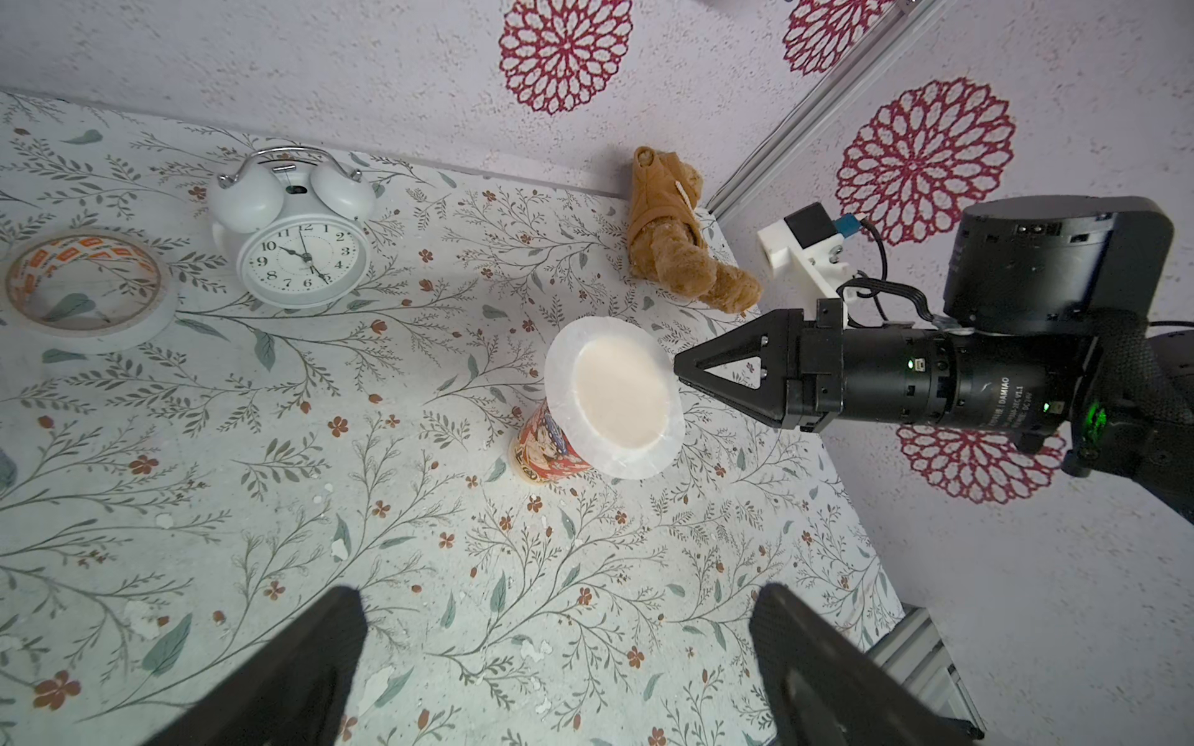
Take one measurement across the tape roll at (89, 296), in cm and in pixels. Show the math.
Real size ≈ 9.6 cm
Edge pixels: (80, 230), (96, 353)
Apparent size = √((96 - 80)² + (353 - 230)²) = 124 px
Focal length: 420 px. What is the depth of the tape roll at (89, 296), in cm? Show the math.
Depth = focal length × real size / apparent size = 420 × 9.6 / 124 = 32.5 cm
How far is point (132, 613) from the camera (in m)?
0.269
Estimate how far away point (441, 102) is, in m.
0.529
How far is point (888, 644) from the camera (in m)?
0.565
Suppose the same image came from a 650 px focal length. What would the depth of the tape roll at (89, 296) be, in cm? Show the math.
Depth = focal length × real size / apparent size = 650 × 9.6 / 124 = 50.3 cm
